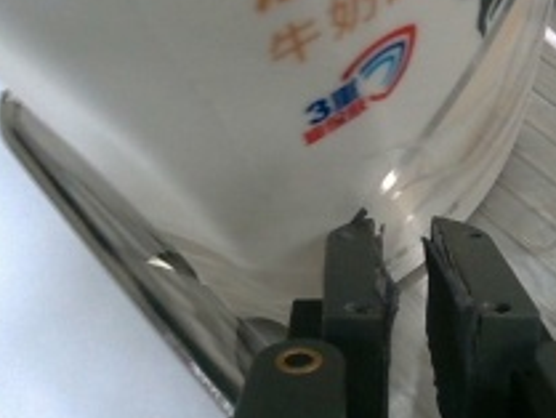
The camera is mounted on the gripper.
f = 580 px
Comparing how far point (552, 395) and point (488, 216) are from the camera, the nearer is point (552, 395).
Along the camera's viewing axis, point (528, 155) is 15.9cm out.
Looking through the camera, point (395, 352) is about 14.6cm away.
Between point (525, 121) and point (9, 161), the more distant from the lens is point (9, 161).
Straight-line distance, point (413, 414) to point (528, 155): 7.9cm.
